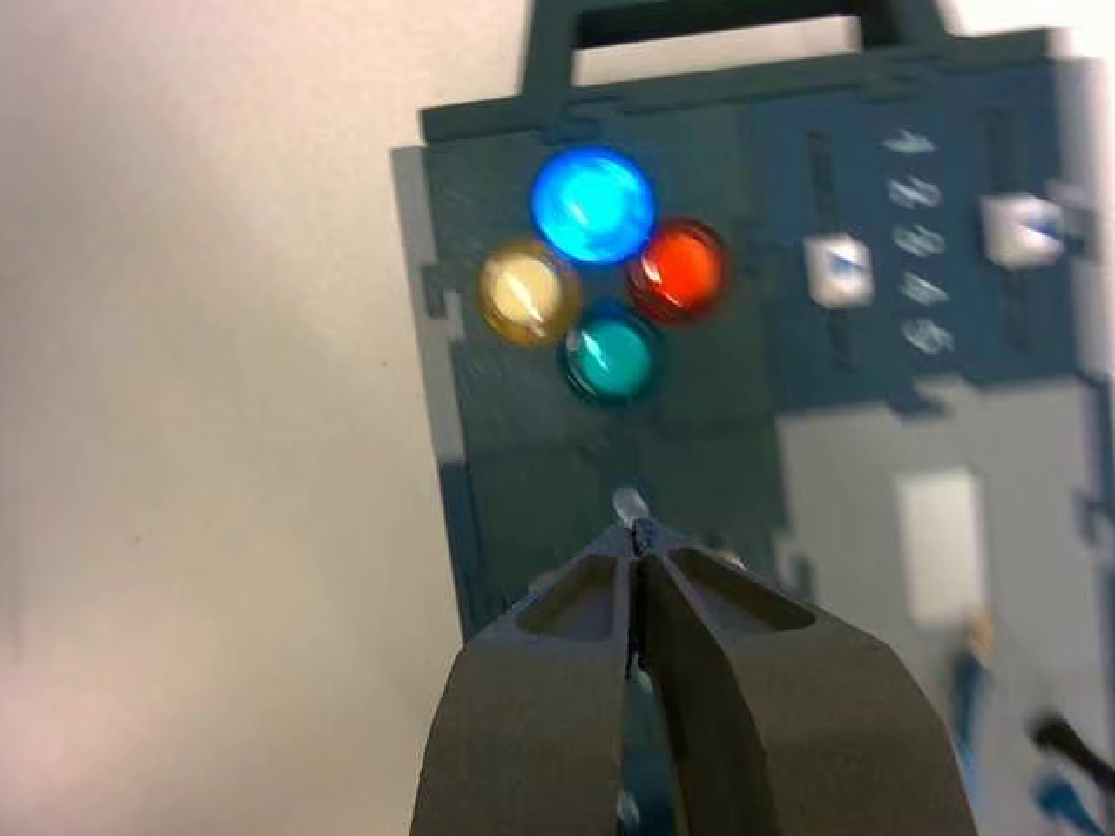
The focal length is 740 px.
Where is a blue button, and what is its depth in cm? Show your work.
Position in the image: (593, 192)
Opposite edges: (532, 206), (654, 206)
Apparent size = 654 - 532 = 122 px
Physical size: about 3.7 cm
Distance = focal length * physical size / apparent size = 740 * 3.7 / 122 = 22.4 cm
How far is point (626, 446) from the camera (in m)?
0.23
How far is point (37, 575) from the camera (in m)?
0.33
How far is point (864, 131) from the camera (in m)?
0.23
